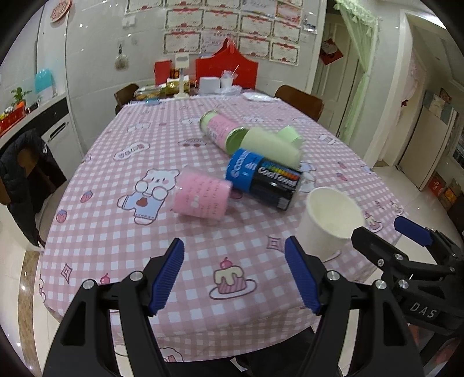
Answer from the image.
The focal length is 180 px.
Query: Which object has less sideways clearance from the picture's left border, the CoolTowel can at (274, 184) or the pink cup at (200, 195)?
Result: the pink cup
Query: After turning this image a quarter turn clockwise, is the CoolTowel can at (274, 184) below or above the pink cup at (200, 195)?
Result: below
